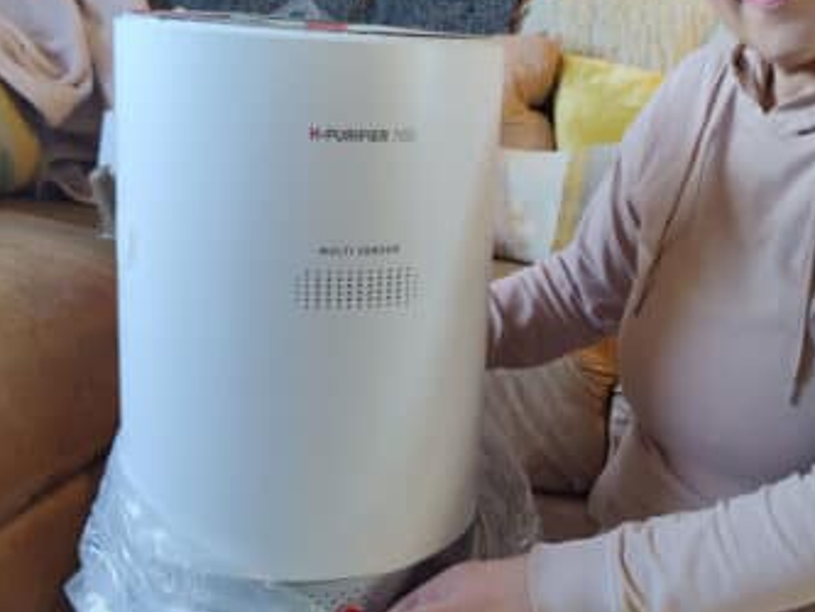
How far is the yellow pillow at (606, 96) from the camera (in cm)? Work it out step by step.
Endpoints: (557, 84), (660, 84)
Actual size ≈ 16.9 cm
Size in pixels = 660 − 557 = 103 px
Focal length ≈ 1100 px
Distance from the camera = focal length × actual size / size in pixels = 1100 × 16.9 / 103 = 180.5 cm
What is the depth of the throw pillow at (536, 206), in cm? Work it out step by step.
Endpoints: (535, 151), (525, 263)
Actual size ≈ 16.5 cm
Size in pixels = √((535 − 525)² + (263 − 151)²) = 112 px
Distance from the camera = focal length × actual size / size in pixels = 1100 × 16.5 / 112 = 162.1 cm
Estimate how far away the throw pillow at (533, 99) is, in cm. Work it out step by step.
Endpoints: (533, 34), (529, 150)
Actual size ≈ 19.5 cm
Size in pixels = √((533 − 529)² + (150 − 34)²) = 116 px
Distance from the camera = focal length × actual size / size in pixels = 1100 × 19.5 / 116 = 184.9 cm
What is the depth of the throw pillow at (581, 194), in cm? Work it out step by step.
Endpoints: (605, 144), (554, 248)
Actual size ≈ 16.6 cm
Size in pixels = √((605 − 554)² + (248 − 144)²) = 116 px
Distance from the camera = focal length × actual size / size in pixels = 1100 × 16.6 / 116 = 157.4 cm
